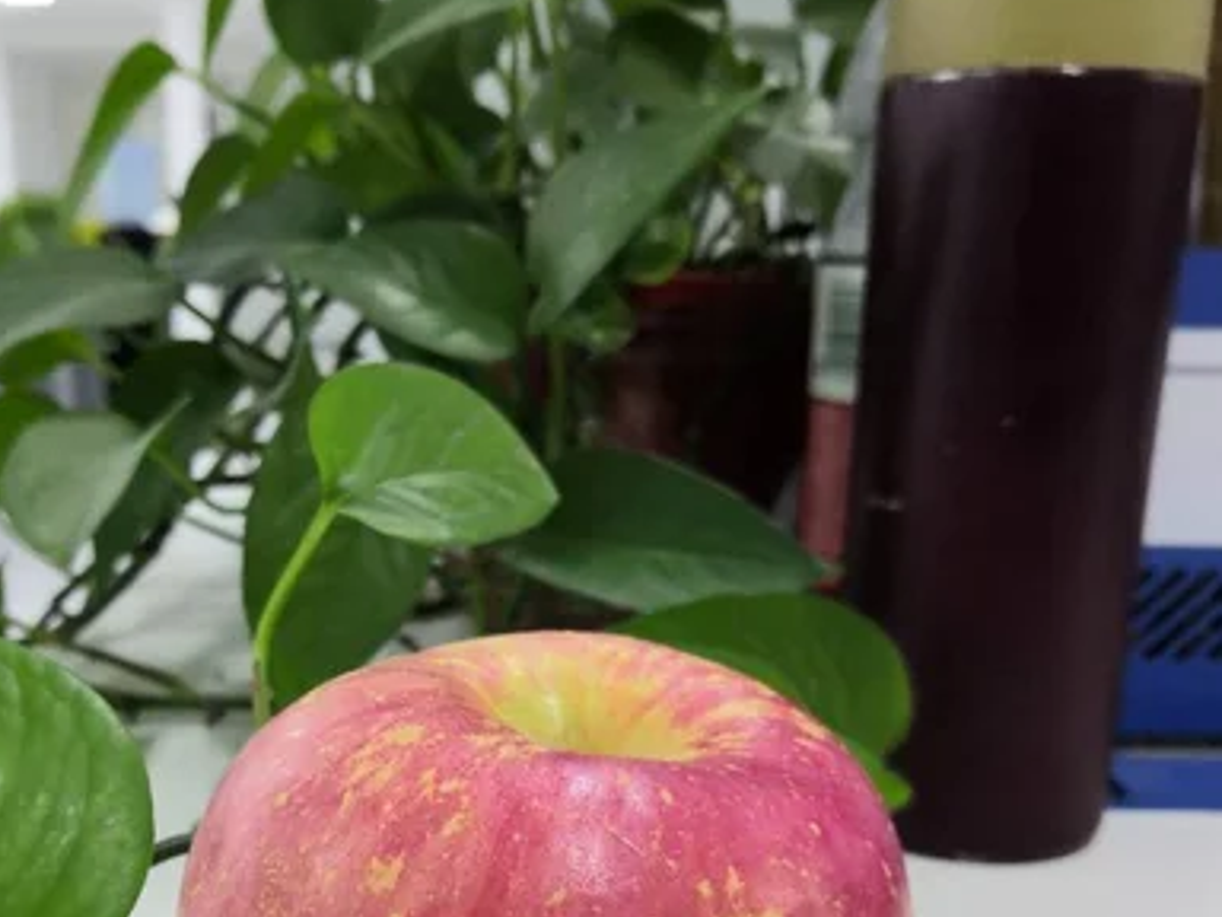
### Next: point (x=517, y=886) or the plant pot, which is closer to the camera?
point (x=517, y=886)

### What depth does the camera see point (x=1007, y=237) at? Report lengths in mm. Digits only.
457

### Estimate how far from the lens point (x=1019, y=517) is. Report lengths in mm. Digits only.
479

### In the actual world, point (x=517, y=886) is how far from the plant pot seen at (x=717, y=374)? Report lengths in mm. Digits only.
364

